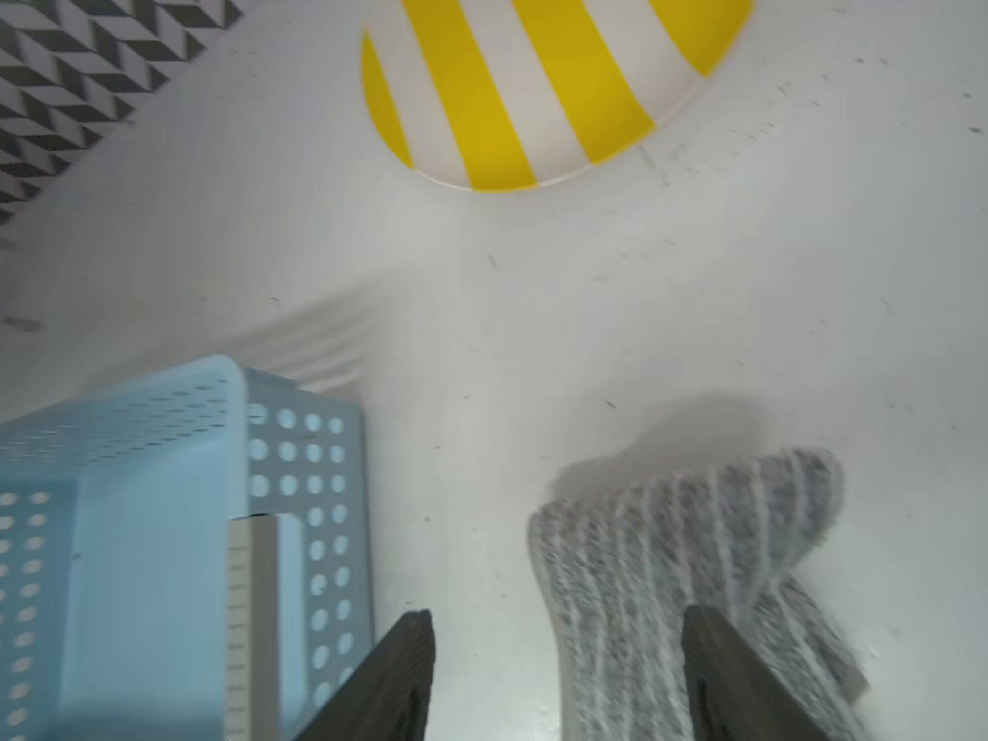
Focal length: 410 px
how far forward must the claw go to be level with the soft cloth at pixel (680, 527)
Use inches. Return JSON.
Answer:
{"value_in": 2.1}
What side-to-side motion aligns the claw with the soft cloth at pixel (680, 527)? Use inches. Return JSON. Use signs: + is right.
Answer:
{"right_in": 2.4}
